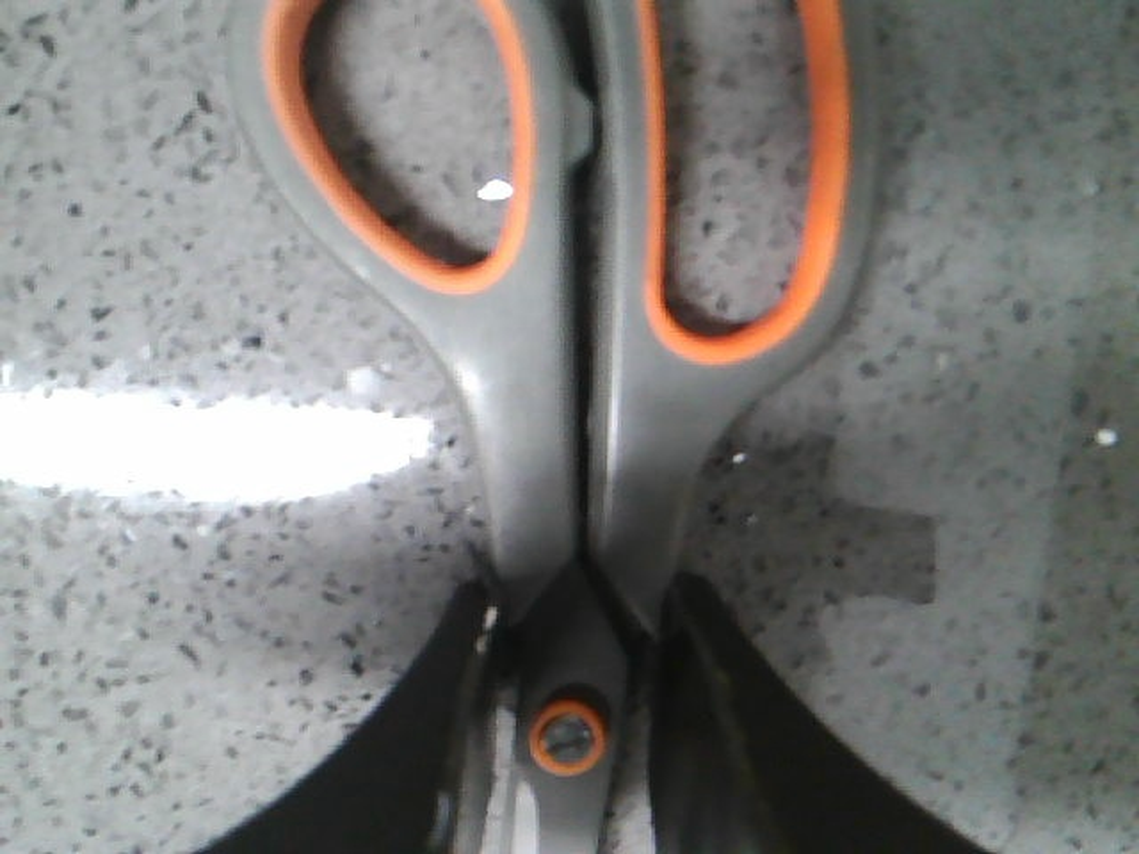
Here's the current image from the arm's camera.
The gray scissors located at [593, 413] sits 11 centimeters from the camera.
